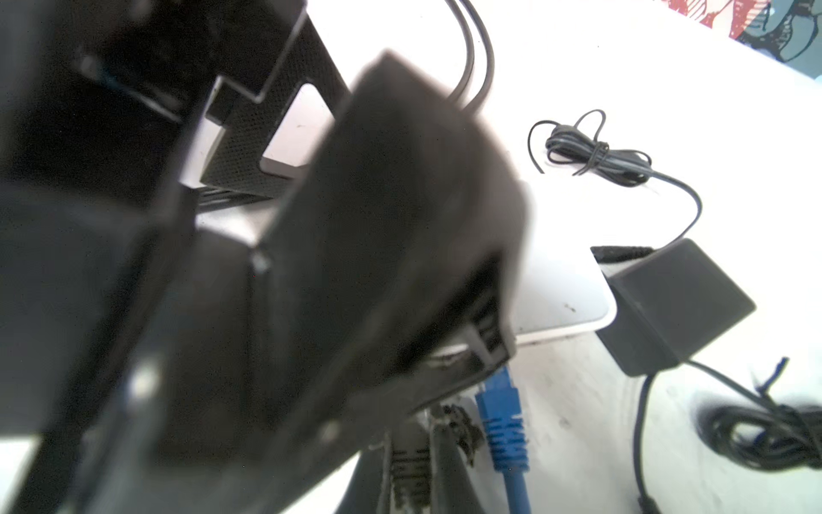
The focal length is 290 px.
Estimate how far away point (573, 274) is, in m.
0.115
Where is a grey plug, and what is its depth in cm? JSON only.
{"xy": [409, 467], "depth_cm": 8.3}
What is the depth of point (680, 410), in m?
0.115
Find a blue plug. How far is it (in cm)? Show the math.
Location: (503, 422)
Edge pixels: (488, 445), (526, 438)
Apparent size = √((526 − 488)² + (445 − 438)²) = 39 px
Real size ≈ 1.2 cm
Distance from the camera = focal length × real size / apparent size = 290 × 1.2 / 39 = 8.9 cm
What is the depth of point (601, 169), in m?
0.169
